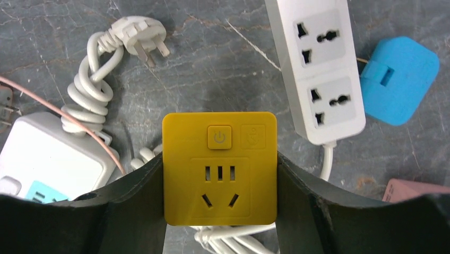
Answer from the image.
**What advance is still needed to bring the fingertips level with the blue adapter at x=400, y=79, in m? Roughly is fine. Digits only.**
0.07

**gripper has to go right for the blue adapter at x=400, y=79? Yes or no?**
yes

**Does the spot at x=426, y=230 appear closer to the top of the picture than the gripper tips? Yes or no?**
no

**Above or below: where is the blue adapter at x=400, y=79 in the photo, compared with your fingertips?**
above

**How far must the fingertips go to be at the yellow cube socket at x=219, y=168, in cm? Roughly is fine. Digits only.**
3

